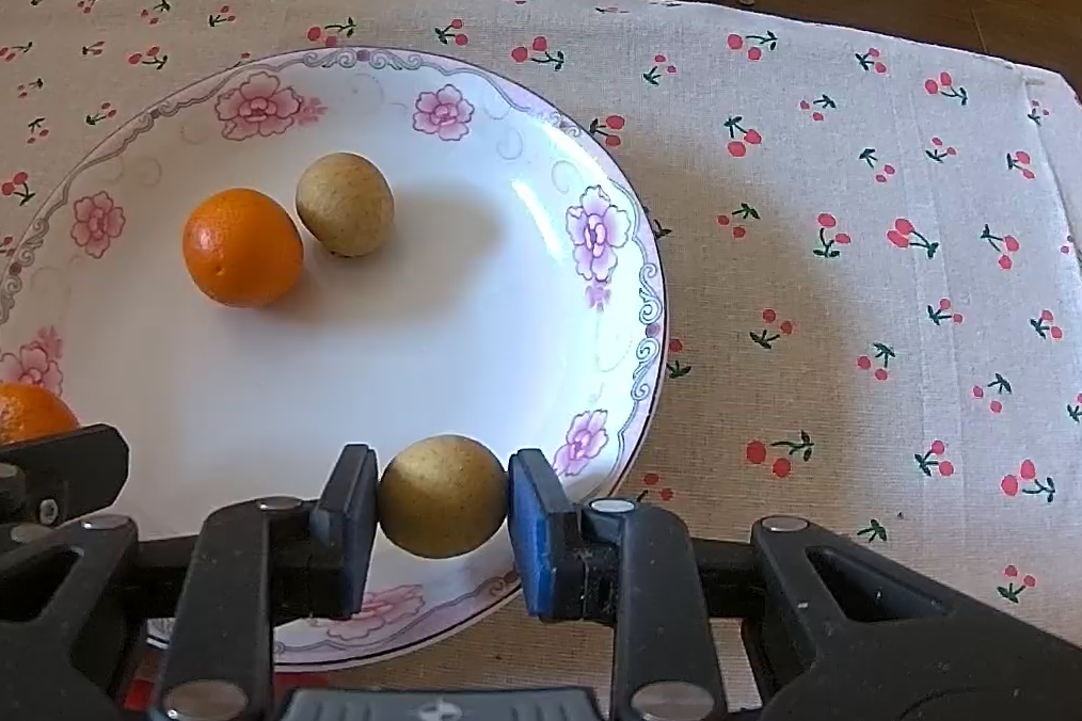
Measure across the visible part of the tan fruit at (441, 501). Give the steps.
Actual size ≈ 2.2 cm
Endpoints: (441, 435), (441, 559)
Apparent size = 559 - 435 = 124 px
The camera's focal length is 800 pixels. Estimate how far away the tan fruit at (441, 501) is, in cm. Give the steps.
Distance from the camera = focal length · actual size / apparent size = 800 · 2.2 / 124 = 14.2 cm
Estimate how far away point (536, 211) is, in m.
0.229
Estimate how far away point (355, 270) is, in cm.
23.2
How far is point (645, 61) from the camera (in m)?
0.273
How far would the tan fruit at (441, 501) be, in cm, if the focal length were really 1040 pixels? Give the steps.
Distance from the camera = focal length · actual size / apparent size = 1040 · 2.2 / 124 = 18.5 cm
